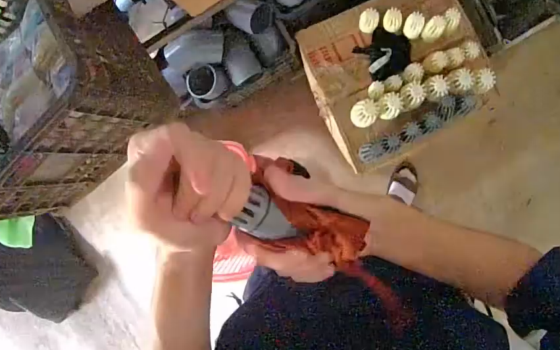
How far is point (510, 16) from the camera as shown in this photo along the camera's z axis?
1099mm

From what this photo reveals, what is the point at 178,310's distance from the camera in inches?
12.59

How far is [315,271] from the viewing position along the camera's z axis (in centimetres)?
31.9

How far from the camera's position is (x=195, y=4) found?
587 millimetres

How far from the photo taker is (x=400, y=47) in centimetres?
104.6

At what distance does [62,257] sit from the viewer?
1.404 meters

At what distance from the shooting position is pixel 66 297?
5.055 ft
